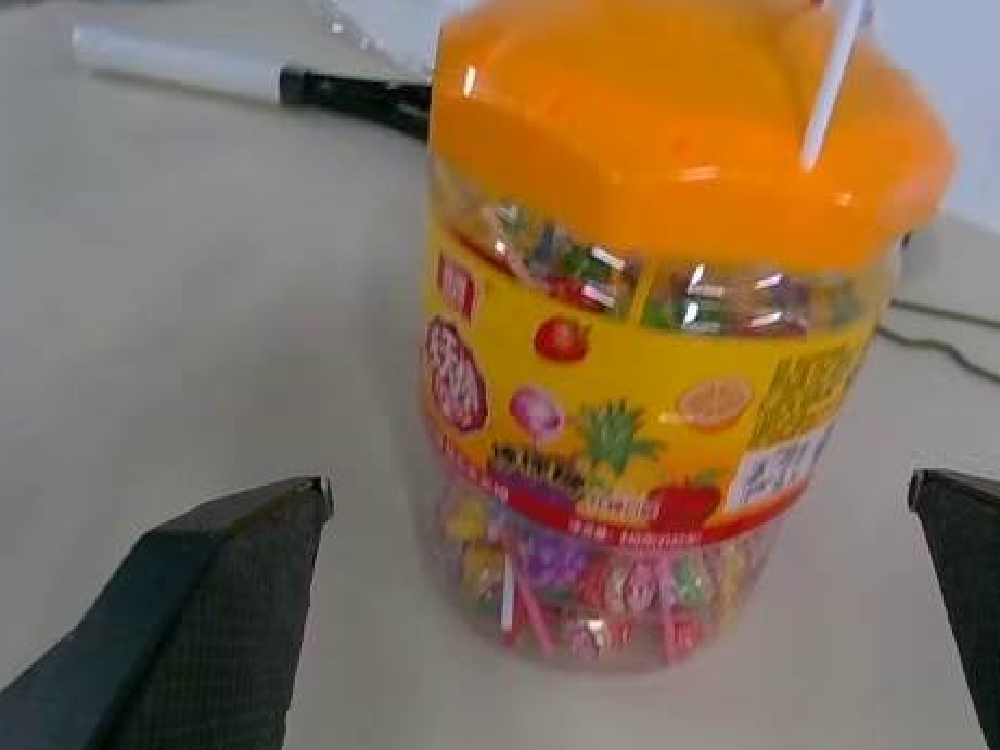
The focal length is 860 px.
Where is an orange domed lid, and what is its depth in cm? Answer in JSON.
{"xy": [625, 98], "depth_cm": 18.4}
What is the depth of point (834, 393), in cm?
23.9
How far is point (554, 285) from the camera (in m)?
0.208
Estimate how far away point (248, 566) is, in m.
0.077
